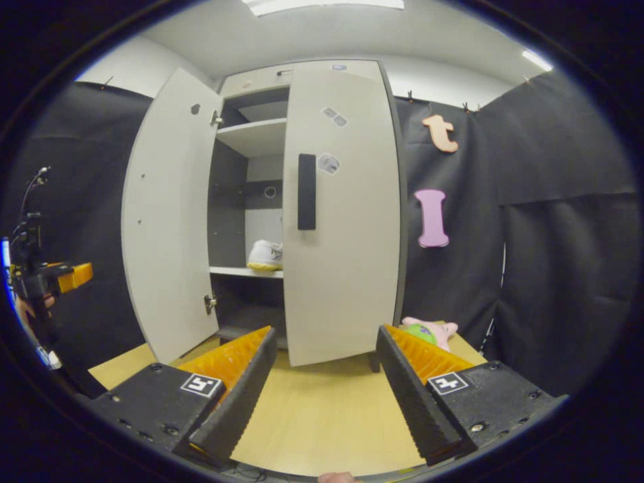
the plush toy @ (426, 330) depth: 611 mm
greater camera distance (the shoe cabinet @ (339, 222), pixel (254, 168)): pixel (254, 168)
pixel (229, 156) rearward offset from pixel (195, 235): 155 mm
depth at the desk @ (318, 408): 333 mm
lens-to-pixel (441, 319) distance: 934 mm
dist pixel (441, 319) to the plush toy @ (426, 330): 437 mm
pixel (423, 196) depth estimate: 926 mm
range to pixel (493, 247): 866 mm
